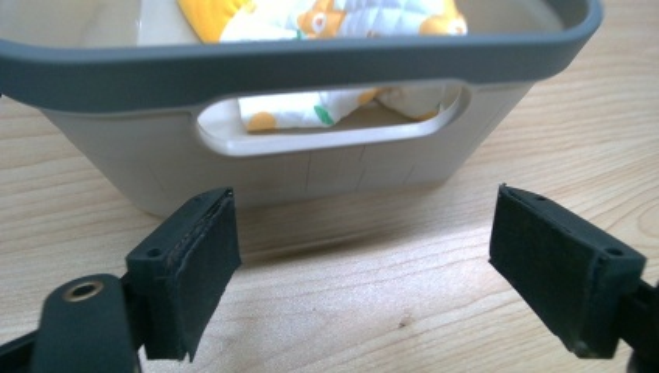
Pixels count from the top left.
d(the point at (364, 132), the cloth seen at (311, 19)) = 87 mm.
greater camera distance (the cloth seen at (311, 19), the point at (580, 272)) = The cloth seen at (311, 19).
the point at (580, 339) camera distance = 68 mm.
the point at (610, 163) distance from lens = 201 mm.
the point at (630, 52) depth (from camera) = 273 mm.
